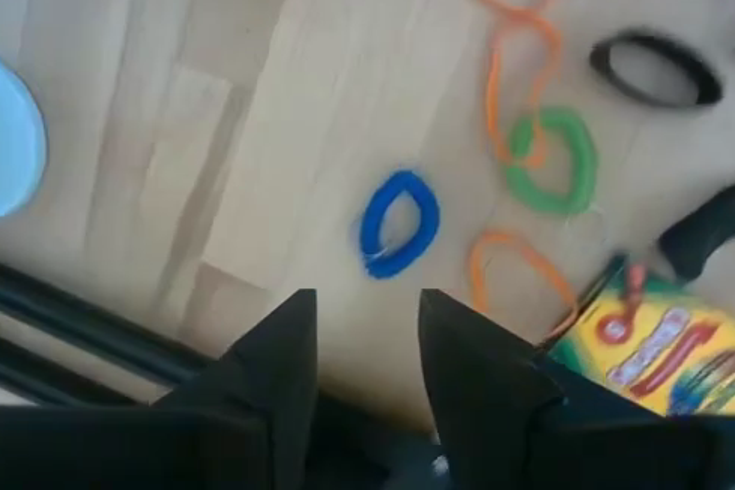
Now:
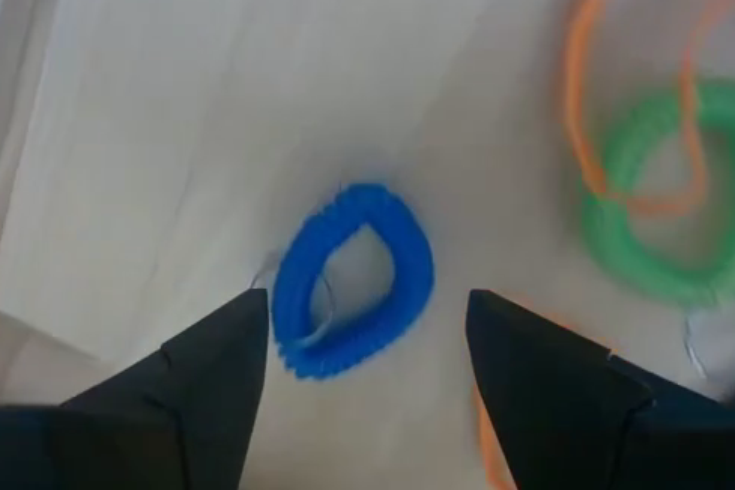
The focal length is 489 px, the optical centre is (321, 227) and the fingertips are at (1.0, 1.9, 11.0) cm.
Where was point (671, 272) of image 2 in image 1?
[552, 200]
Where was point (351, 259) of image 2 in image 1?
[398, 211]
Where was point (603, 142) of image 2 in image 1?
[508, 138]
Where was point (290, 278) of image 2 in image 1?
[368, 224]
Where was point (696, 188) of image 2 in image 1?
[555, 155]
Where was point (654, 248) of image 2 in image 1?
[542, 187]
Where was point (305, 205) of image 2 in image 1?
[374, 185]
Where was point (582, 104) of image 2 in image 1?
[495, 124]
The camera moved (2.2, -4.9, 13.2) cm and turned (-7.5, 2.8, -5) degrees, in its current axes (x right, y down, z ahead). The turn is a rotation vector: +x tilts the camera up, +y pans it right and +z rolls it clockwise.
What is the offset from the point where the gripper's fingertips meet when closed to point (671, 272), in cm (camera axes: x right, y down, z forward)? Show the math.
Same point in image 1: (552, 200)
Lens distortion: small
With the camera's turn undone = (552, 200) rotated by (7.5, -2.8, 5) degrees = (530, 156)
Shift in x = 530 − 671 = -141 px
Pixels from centre = 530 − 321 = 209 px
Depth = (focal length × move right − pixels from centre × move ahead) ÷ shift = (489 × 2.2 − 209 × 13.2) ÷ (-141) = (1075.8 − 2758.8) ÷ (-141) = -1683 ÷ (-141) = 11.9 cm
Right of the camera = (x − centre x) × depth ÷ focal length = (671 − 321) × 11.9 ÷ 489 = 8.5 cm
Down from the camera = (y − centre y) × depth ÷ focal length = (272 − 227) × 11.9 ÷ 489 = 1.1 cm
From the fingertips = (right, down, depth) − fingertips = (8.5, 1.1, 11.9) − (1.0, 1.9, 11.0) = (7.5, -0.8, 0.9) cm
If I closed now, would that point be between the fingertips? no
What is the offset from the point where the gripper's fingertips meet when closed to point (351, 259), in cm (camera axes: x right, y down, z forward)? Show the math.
Same point in image 1: (398, 211)
Lens distortion: small
With the camera's turn undone = (398, 211) rotated by (7.5, -2.8, 5) degrees = (378, 152)
Shift in y = 152 − 259 = -107 px
Pixels from centre = 152 − 227 = -75 px
Depth = (focal length × move down − pixels from centre × move ahead) ÷ shift = (489 × (-4.9) − (-75) × 13.2) ÷ (-107) = (-2396.1 − (-990)) ÷ (-107) = -1406.1 ÷ (-107) = 13.1 cm
Right of the camera = (x − centre x) × depth ÷ focal length = (351 − 321) × 13.1 ÷ 489 = 0.8 cm
Down from the camera = (y − centre y) × depth ÷ focal length = (259 − 227) × 13.1 ÷ 489 = 0.9 cm
From the fingertips = (right, down, depth) − fingertips = (0.8, 0.9, 13.1) − (1.0, 1.9, 11.0) = (-0.2, -1.0, 2.1) cm
If I closed now, would that point be between the fingertips? no
